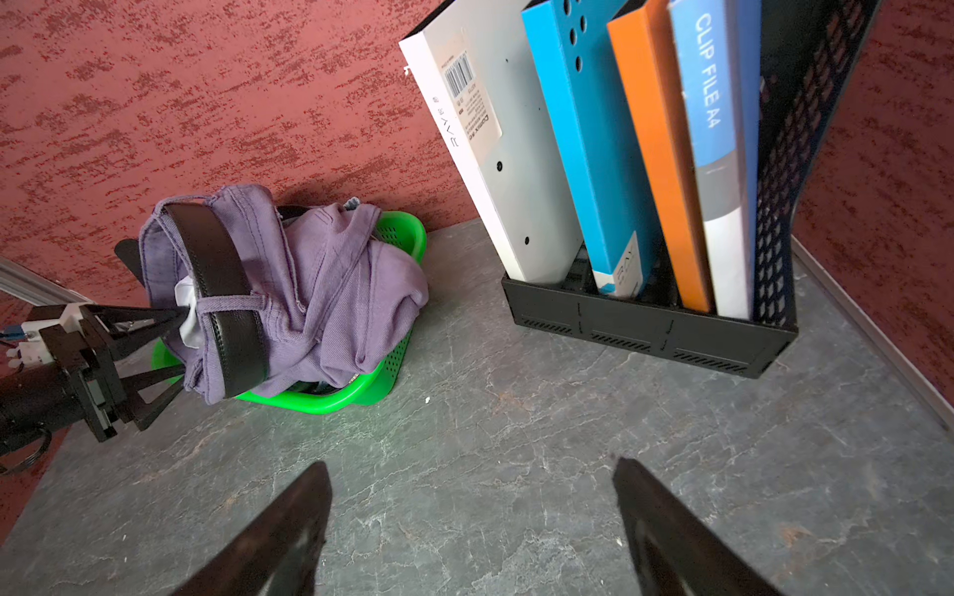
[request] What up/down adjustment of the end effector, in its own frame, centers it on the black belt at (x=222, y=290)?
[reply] down 3.8 centimetres
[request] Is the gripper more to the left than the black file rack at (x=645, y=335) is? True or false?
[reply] true
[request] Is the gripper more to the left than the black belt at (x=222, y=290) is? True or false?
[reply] false
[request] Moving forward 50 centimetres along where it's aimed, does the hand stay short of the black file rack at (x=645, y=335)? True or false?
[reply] false
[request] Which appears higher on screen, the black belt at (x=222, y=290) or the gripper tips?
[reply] the black belt at (x=222, y=290)
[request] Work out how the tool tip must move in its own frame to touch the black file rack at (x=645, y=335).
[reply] right 17.6 centimetres, then down 9.9 centimetres, then forward 22.7 centimetres
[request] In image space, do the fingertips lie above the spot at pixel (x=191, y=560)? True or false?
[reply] true
